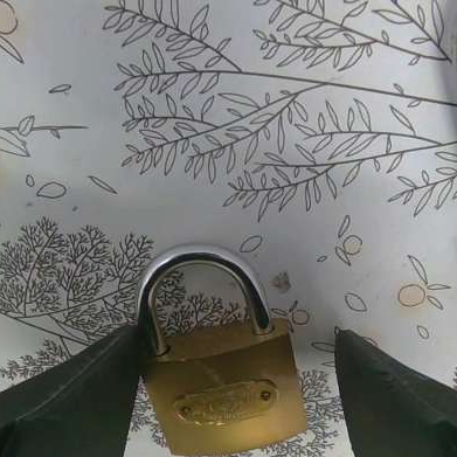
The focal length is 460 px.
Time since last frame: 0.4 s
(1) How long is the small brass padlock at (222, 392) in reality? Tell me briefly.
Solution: The maximum extent of the small brass padlock at (222, 392) is roughly 69 millimeters.
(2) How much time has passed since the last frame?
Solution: 0.4 s have passed since the last frame.
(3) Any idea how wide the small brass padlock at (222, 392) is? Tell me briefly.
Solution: The small brass padlock at (222, 392) is roughly 43 millimeters across.
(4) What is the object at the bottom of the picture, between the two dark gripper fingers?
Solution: It is a brass padlock.
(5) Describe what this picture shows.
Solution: A brass padlock with a silver shackle sits between two dark gripper fingers on a pale surface printed with dark leafy branches.
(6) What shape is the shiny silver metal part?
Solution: It is an upside-down U shape.
